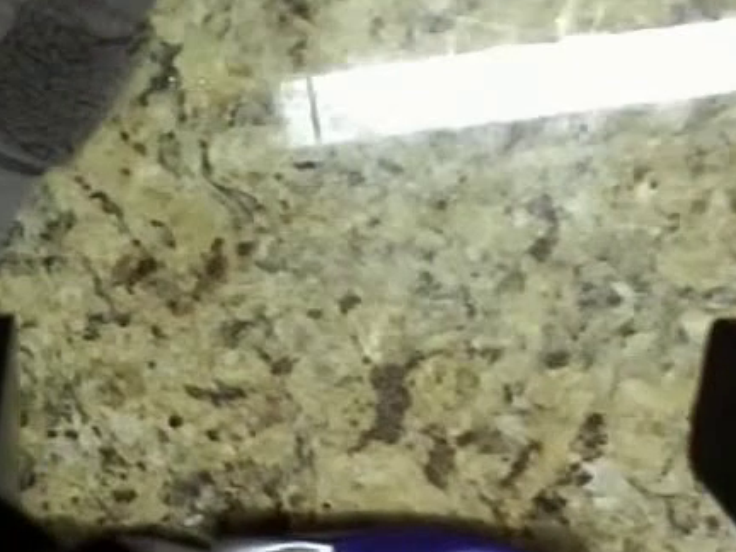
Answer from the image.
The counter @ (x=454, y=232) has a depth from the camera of 37.5cm.
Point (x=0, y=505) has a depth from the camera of 11.1cm.
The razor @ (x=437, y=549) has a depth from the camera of 41.5cm.
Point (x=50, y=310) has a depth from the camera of 36.6cm.
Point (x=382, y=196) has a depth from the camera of 36.6cm.
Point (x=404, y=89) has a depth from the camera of 35.1cm.
